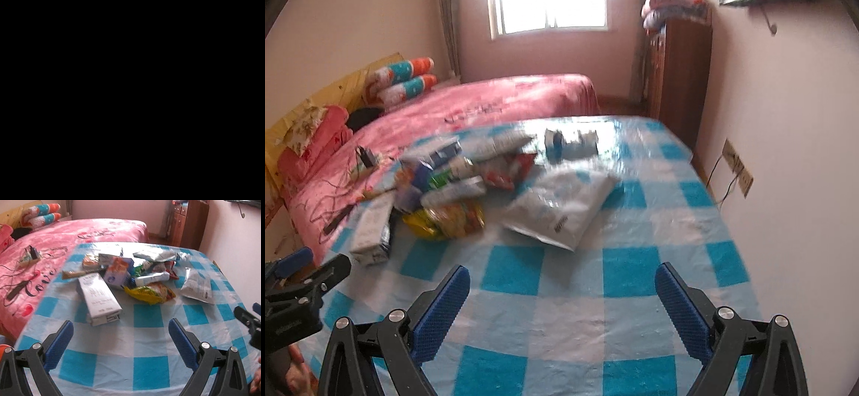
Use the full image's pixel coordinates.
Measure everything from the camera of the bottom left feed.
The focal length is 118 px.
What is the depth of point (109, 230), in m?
0.95
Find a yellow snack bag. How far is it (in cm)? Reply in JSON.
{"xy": [149, 292], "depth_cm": 22.8}
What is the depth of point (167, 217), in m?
2.02
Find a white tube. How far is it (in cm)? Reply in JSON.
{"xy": [151, 278], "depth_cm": 24.7}
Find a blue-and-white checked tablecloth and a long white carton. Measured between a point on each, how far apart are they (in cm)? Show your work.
Blue-and-white checked tablecloth: at (147, 316), depth ≈ 22.1 cm
Long white carton: at (99, 298), depth ≈ 21.0 cm
Gap across the image ≈ 9.7 cm
Depth gap = 22.1 - 21.0 = 1.1 cm
Straight-line distance = sqrt(gap across the image^2 + depth gap^2) = sqrt(9.7^2 + 1.1^2) = 9.8 cm
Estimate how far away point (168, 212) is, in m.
1.95
